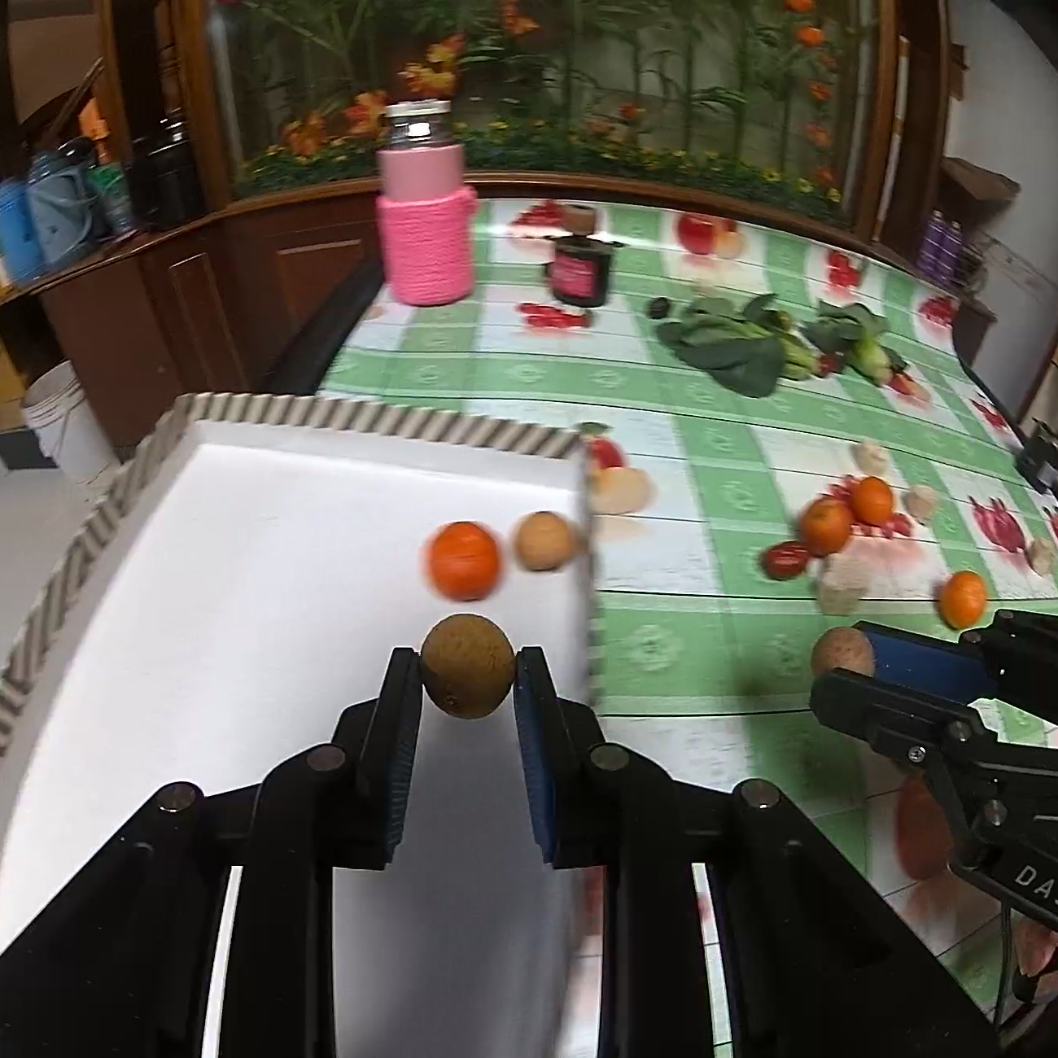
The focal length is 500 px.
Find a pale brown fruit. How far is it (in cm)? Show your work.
Pixel: (545, 539)
Opposite edges: (547, 511), (547, 571)
Span in pixels = 571 - 511 = 60 px
Physical span ≈ 2.6 cm
Distance from the camera = focal length × physical span / span in pixels = 500 × 2.6 / 60 = 21.7 cm
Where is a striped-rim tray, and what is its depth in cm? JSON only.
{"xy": [360, 420], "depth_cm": 24.9}
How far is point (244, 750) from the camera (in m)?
0.17
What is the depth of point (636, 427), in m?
0.30
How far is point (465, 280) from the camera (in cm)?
41.1
